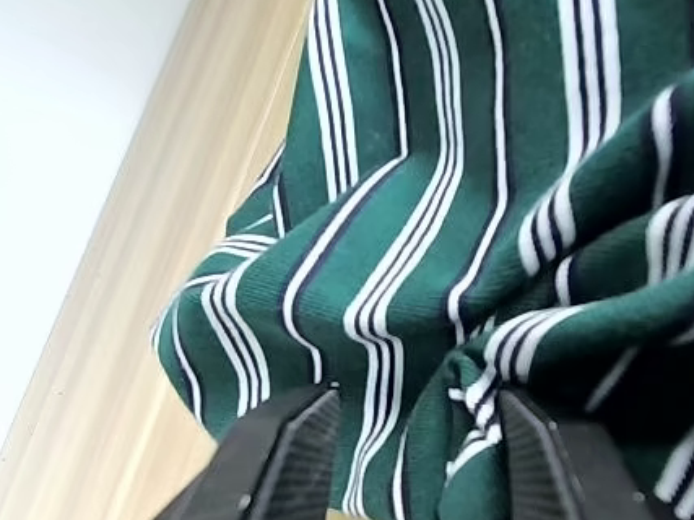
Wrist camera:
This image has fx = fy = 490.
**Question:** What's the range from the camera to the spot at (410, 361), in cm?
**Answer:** 9.9

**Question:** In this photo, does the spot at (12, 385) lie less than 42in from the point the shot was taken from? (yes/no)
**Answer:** yes

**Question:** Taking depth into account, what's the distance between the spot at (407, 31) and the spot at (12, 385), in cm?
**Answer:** 66.7

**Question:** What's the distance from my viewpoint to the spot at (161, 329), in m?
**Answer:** 0.145

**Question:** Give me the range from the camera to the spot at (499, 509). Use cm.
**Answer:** 7.5

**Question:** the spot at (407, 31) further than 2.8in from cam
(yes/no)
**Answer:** yes

